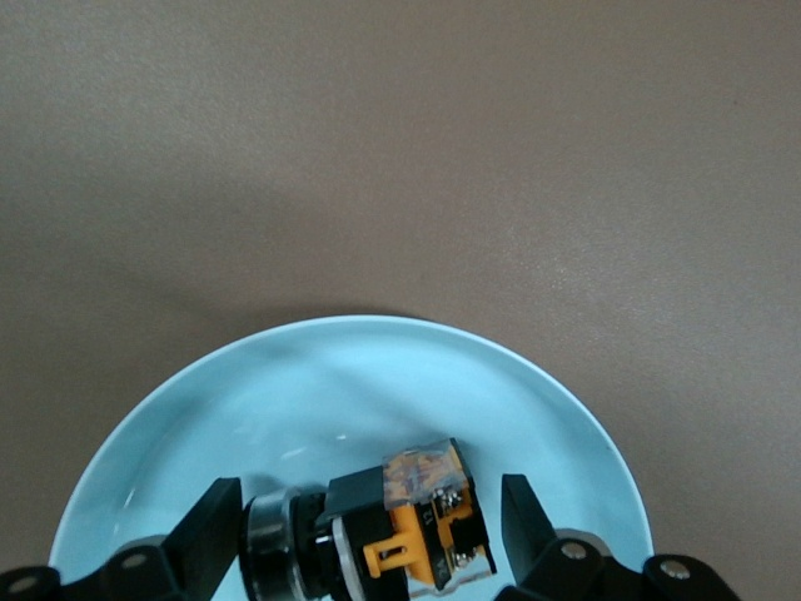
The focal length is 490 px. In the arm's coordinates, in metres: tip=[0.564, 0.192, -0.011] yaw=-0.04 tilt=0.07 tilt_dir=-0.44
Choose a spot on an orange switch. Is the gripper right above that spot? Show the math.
Orange switch: pixel (376, 534)
Spot straight below the gripper: (374, 489)
Gap right in the picture ~ 0.001 m
Gap up in the picture ~ 0.005 m, after correcting for the viewing angle (in raw pixels, the point is below the landing spot)
Picture right, in the arm's axes = (cos(yaw), sin(yaw)) = (cos(-0.04), sin(-0.04)) = (0.999, -0.040)
Picture up, in the arm's axes = (-sin(yaw), cos(yaw)) = (0.040, 0.999)
Move = gap right * picture right + gap up * picture up = 0.001 * (0.999, -0.040) + 0.005 * (0.040, 0.999) = (0.001, 0.005) m
Target = tip + move = (0.564, 0.192) + (0.001, 0.005) = (0.565, 0.197) m
Distance to move = sqrt(0.001**2 + 0.005**2) = 0.005 m
Lined up (within 0.02 m)? 0.005 < 0.02, so yes
